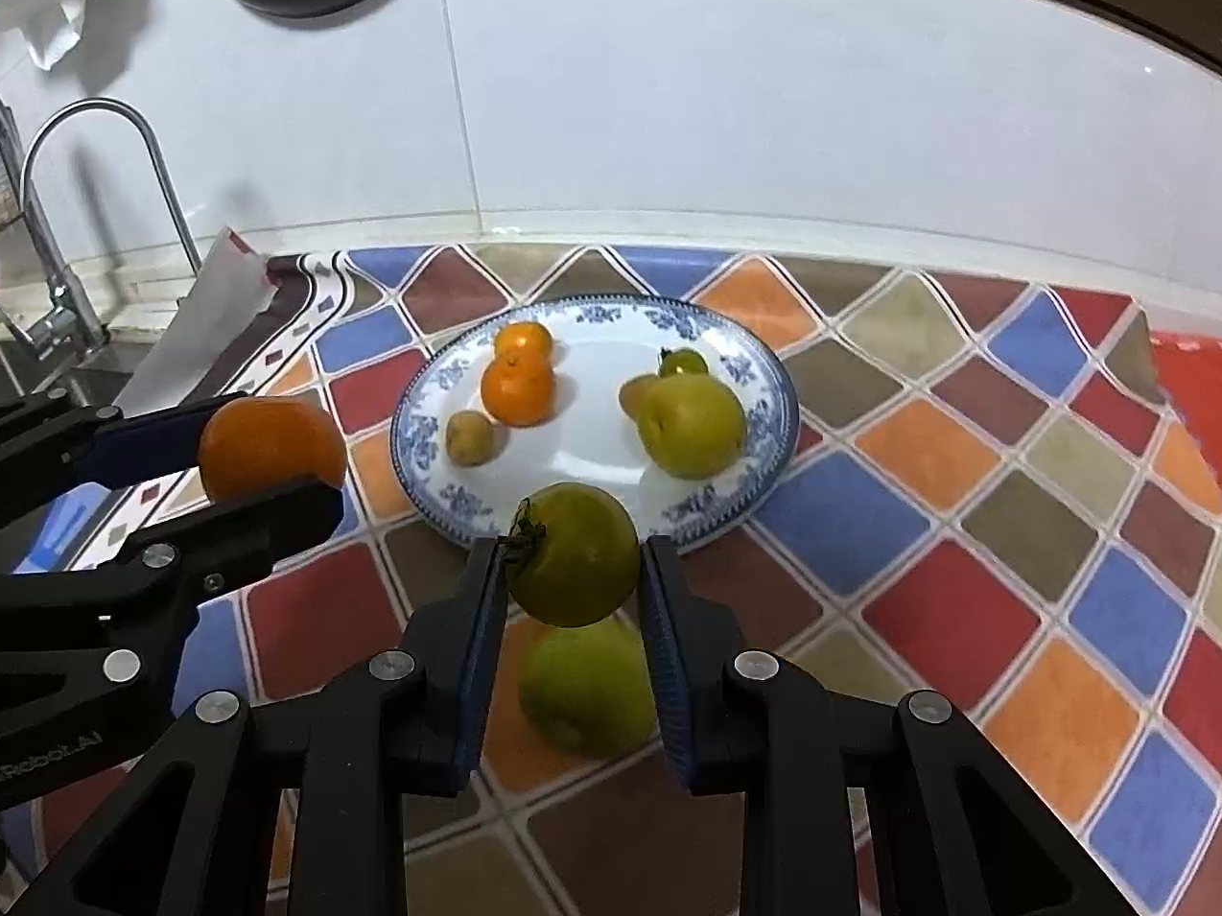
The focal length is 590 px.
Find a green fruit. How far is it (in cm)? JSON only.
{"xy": [571, 546], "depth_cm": 10.7}
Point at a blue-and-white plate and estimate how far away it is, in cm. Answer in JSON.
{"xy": [608, 338], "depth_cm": 38.1}
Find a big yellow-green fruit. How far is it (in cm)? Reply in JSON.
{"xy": [688, 415], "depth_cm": 26.1}
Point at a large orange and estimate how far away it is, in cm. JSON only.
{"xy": [256, 442], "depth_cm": 12.9}
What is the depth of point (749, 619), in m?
0.22
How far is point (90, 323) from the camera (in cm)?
51.2
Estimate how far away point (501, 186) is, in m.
0.42
